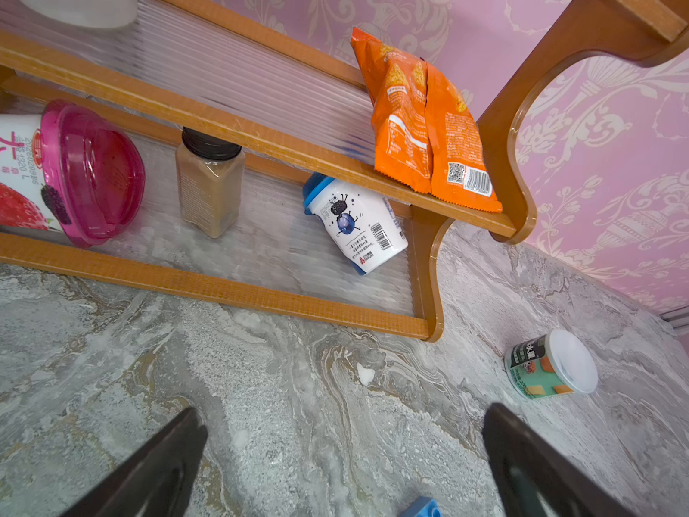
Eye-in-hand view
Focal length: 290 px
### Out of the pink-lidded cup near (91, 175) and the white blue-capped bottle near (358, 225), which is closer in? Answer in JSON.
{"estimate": "pink-lidded cup"}

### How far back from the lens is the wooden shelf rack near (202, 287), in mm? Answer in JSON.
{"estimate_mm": 260}

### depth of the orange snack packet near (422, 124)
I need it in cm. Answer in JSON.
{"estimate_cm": 22.7}

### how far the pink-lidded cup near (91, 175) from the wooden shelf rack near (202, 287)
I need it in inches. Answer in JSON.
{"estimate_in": 4.3}

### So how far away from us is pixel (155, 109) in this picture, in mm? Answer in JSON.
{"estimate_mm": 166}

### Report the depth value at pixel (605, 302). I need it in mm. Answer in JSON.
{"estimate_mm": 578}

